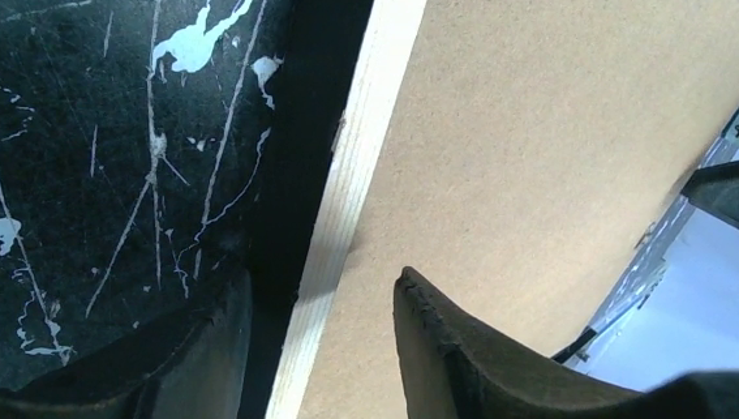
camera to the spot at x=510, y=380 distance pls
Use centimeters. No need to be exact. around 7 centimeters
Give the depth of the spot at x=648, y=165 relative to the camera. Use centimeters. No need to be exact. around 33 centimeters
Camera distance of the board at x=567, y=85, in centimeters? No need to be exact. around 20 centimeters
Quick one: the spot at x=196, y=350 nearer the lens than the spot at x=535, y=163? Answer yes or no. yes
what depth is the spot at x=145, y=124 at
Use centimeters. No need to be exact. around 10 centimeters
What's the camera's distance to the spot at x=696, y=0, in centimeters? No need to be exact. around 24 centimeters
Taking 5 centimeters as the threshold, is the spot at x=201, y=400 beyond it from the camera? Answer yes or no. yes
